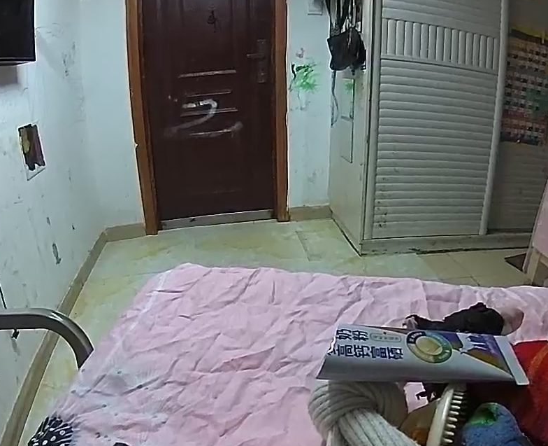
| the spot at (474, 115) depth estimate | 2.0 m |
| the spot at (71, 297) depth value | 1.9 m |
| straight-line distance the spot at (71, 297) to the spot at (306, 349) | 1.9 m |
| distance from the spot at (474, 115) to the spot at (530, 1) | 0.8 m |
| closest between the spot at (530, 1) and the spot at (31, 239) | the spot at (31, 239) |
